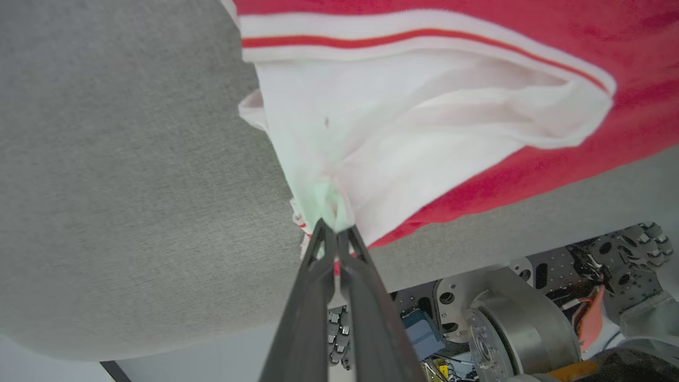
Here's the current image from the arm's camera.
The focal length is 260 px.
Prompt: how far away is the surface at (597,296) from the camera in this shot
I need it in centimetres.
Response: 43.9 centimetres

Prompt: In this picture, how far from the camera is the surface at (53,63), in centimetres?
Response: 14.4 centimetres

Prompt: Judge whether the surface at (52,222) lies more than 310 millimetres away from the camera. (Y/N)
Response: N

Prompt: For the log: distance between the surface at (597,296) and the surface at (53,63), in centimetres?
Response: 74.4 centimetres

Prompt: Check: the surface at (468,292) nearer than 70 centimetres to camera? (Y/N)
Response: Y

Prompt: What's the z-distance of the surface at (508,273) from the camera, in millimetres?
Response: 408 millimetres

